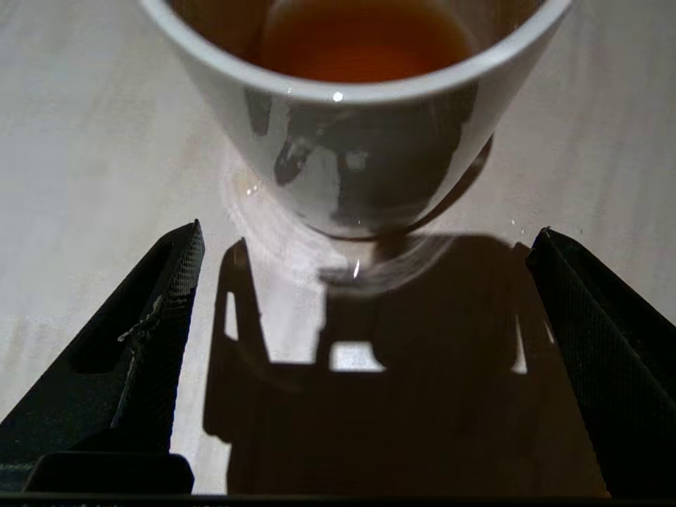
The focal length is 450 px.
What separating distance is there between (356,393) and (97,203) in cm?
12.0

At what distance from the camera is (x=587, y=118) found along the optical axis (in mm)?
164

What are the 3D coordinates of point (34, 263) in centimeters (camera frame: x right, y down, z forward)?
(-11.4, 0.4, 16.8)

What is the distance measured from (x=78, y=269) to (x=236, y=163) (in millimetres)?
71

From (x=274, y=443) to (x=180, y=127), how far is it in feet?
0.400

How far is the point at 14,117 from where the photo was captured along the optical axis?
180 mm

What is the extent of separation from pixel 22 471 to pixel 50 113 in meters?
0.164

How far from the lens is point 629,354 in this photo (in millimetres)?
77

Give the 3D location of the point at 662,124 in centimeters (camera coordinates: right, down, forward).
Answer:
(11.7, -4.6, 16.1)

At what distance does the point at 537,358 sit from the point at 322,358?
7.1 centimetres

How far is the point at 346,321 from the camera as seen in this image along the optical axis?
0.512 ft

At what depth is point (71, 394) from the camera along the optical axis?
0.232ft

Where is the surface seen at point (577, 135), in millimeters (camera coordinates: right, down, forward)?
(87, -43, 163)

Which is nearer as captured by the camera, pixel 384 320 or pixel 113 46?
pixel 384 320

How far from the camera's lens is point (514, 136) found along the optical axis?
165 mm

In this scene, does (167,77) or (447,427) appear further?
(167,77)

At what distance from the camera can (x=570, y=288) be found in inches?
3.81

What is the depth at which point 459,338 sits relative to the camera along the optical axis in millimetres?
151

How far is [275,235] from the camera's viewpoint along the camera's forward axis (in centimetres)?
16.5

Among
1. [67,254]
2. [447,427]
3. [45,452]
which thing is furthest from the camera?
[67,254]

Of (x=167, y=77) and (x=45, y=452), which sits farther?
(x=167, y=77)

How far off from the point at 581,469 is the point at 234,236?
138mm

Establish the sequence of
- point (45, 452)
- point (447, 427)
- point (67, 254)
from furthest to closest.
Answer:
point (67, 254), point (447, 427), point (45, 452)
